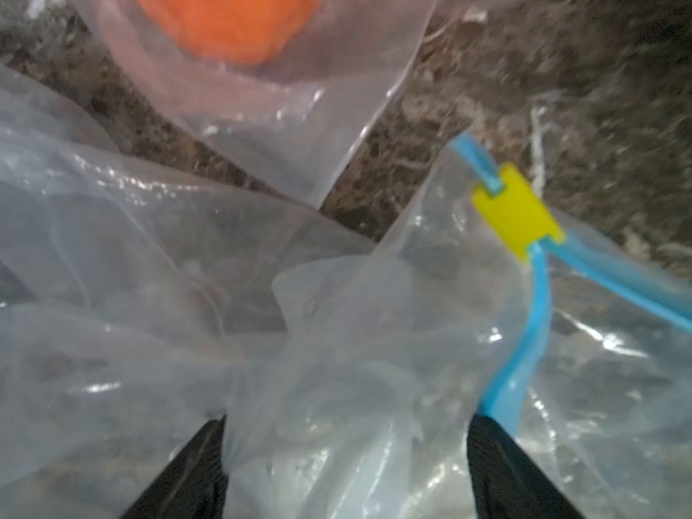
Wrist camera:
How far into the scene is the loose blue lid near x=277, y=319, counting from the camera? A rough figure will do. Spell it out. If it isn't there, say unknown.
unknown
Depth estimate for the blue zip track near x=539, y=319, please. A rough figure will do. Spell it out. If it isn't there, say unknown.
one hundred twenty-eight millimetres
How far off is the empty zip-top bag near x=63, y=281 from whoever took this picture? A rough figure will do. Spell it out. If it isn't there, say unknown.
one hundred forty millimetres
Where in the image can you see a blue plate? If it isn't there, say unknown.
unknown
